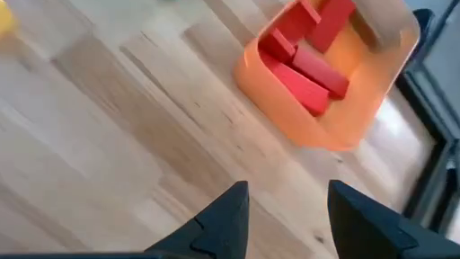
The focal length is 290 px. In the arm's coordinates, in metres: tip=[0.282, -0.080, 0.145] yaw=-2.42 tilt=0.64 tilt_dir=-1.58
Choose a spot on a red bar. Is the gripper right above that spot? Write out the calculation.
Red bar: pixel (307, 62)
Where the gripper would land: (192, 180)
Offset right in the picture ≈ 0.110 m
Offset up in the picture ≈ 0.120 m
Picture right, in the arm's axes = (cos(yaw), sin(yaw)) = (cos(-2.42), sin(-2.42)) = (-0.751, -0.661)
Picture up, in the arm's axes = (-sin(yaw), cos(yaw)) = (0.661, -0.751)
Move = offset right × picture right + offset up × picture up = 0.110 × (-0.751, -0.661) + 0.120 × (0.661, -0.751) = (-0.003, -0.163) m
Goal = tip + move = (0.282, -0.080) + (-0.003, -0.163) = (0.279, -0.243) m
Length of the move = √((-0.003)² + (-0.163)²) = 0.163 m
Lined up (within 0.02 m)? 0.163 ≥ 0.02, so no
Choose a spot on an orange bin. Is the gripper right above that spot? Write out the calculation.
Orange bin: pixel (367, 61)
Where the gripper would land: (192, 180)
Offset right in the picture ≈ 0.210 m
Offset up in the picture ≈ 0.144 m
Picture right, in the arm's axes = (cos(yaw), sin(yaw)) = (cos(-2.42), sin(-2.42)) = (-0.751, -0.661)
Picture up, in the arm's axes = (-sin(yaw), cos(yaw)) = (0.661, -0.751)
Move = offset right × picture right + offset up × picture up = 0.210 × (-0.751, -0.661) + 0.144 × (0.661, -0.751) = (-0.063, -0.247) m
Goal = tip + move = (0.282, -0.080) + (-0.063, -0.247) = (0.219, -0.327) m
Length of the move = √((-0.063)² + (-0.247)²) = 0.255 m
Lined up (within 0.02 m)? 0.255 ≥ 0.02, so no
